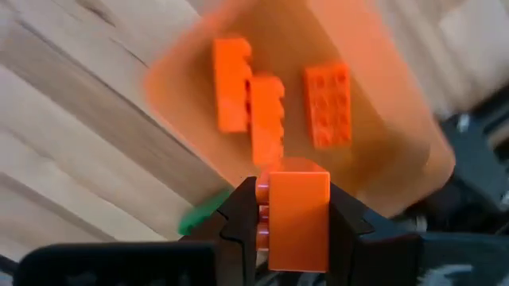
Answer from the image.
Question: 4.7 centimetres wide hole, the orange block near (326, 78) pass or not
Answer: Yes

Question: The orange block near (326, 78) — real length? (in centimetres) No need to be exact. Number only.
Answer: 6

